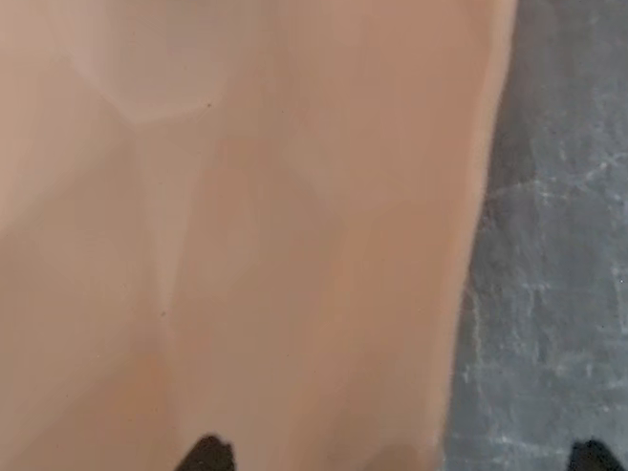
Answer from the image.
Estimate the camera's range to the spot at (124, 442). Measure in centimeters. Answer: 16.8 centimeters
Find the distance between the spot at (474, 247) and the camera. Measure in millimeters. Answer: 145 millimeters
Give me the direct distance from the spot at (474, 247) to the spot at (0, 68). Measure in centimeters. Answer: 14.9 centimeters
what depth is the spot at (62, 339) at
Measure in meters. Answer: 0.186 meters
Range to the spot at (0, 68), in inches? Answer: 7.9 inches
